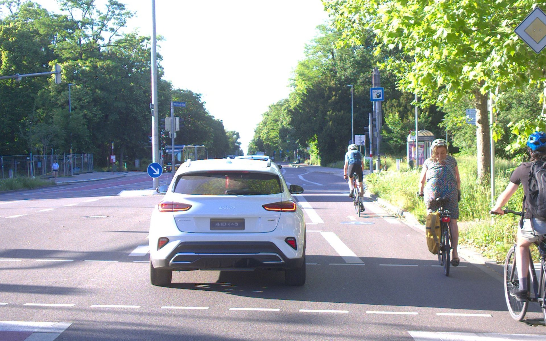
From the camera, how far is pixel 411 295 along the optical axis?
1091 cm

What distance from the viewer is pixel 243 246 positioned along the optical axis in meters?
10.3

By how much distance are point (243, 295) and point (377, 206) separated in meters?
16.6

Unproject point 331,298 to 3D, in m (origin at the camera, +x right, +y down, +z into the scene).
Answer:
(0.65, 1.41, 10.58)

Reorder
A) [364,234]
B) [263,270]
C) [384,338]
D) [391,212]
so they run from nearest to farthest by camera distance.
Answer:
[384,338]
[263,270]
[364,234]
[391,212]

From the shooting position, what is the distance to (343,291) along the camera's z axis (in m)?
11.1

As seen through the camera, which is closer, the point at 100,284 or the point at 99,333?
the point at 99,333

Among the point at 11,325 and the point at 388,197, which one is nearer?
the point at 11,325

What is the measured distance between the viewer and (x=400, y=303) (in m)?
10.5

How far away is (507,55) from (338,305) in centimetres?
466

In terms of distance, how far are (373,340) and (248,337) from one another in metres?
1.07

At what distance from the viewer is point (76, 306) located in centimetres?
994

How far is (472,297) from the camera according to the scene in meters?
10.9

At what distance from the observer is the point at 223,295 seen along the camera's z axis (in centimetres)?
1083

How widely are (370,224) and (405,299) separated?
10.6m

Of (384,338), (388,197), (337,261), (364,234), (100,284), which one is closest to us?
(384,338)

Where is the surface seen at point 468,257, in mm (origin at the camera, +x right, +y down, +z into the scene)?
(3014, 1375, 14911)

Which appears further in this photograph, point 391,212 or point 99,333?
point 391,212

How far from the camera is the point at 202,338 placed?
8308mm

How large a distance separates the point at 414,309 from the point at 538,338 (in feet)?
5.61

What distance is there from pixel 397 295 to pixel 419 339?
2.53 m

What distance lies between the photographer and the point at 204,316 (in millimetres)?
9471

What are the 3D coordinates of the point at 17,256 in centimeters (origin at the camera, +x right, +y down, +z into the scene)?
(-383, 134, 1475)
